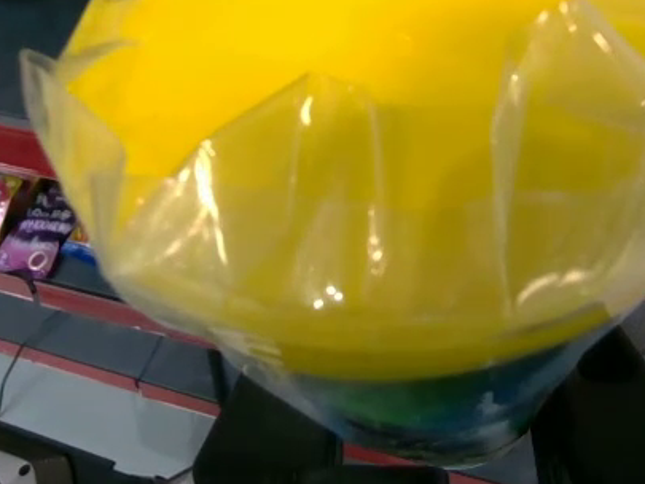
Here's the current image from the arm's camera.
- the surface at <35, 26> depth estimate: 53cm
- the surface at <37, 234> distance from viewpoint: 92cm
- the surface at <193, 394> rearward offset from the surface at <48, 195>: 20cm
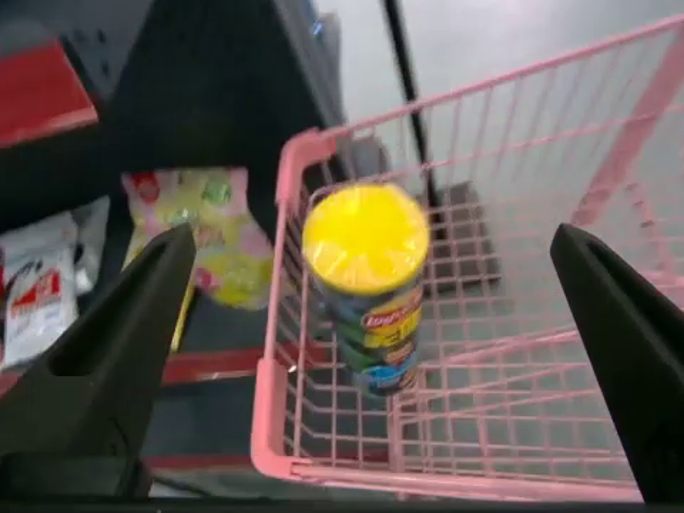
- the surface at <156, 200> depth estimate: 53cm
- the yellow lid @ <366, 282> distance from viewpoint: 24cm
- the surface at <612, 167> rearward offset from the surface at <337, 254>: 32cm
